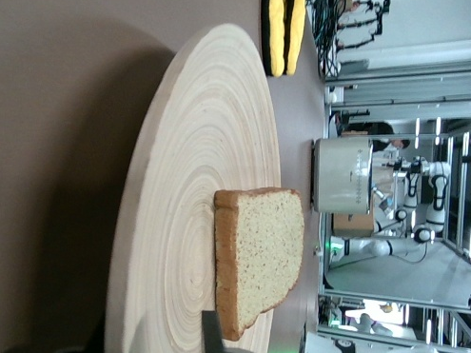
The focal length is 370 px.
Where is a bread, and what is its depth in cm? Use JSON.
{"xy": [259, 221], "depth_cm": 30.1}
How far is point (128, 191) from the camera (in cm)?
12.3
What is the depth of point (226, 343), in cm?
29.5
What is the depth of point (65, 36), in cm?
15.0
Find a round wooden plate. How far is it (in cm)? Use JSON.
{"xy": [207, 135], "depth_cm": 24.0}
